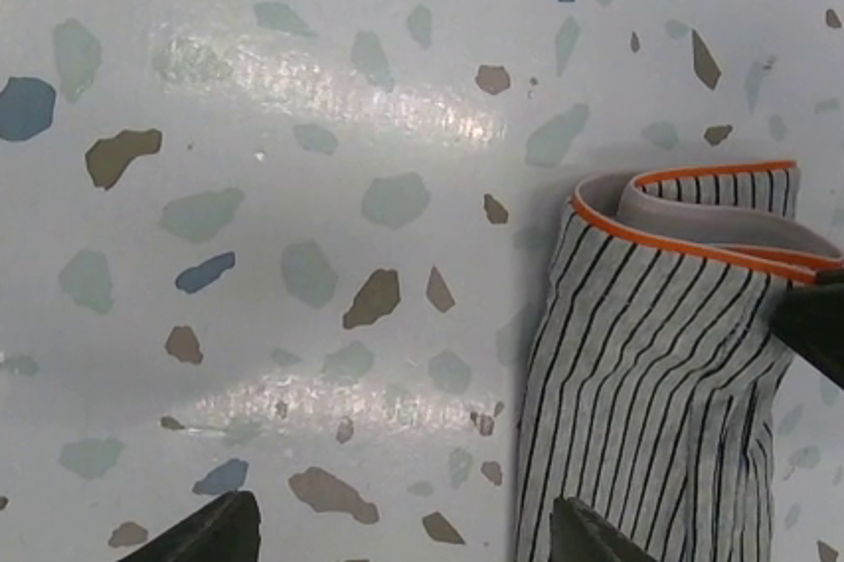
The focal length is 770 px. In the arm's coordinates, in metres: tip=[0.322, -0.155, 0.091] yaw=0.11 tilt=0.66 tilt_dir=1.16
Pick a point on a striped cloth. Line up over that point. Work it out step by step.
Striped cloth: pixel (659, 367)
Going straight down, the gripper lands at: (313, 397)
Gap right in the picture ≈ 0.099 m
Gap up in the picture ≈ 0.006 m
Picture right, in the arm's axes = (cos(yaw), sin(yaw)) = (cos(0.11), sin(0.11)) = (0.994, 0.110)
Picture up, in the arm's axes = (-sin(yaw), cos(yaw)) = (-0.110, 0.994)
Move = gap right · picture right + gap up · picture up = 0.099 · (0.994, 0.110) + 0.006 · (-0.110, 0.994) = (0.098, 0.017) m
New position = tip + move = (0.322, -0.155) + (0.098, 0.017) = (0.420, -0.138) m
Length of the move = √(0.098² + 0.017²) = 0.099 m
Lined up already (within 0.02 m)? 0.099 ≥ 0.02, so no
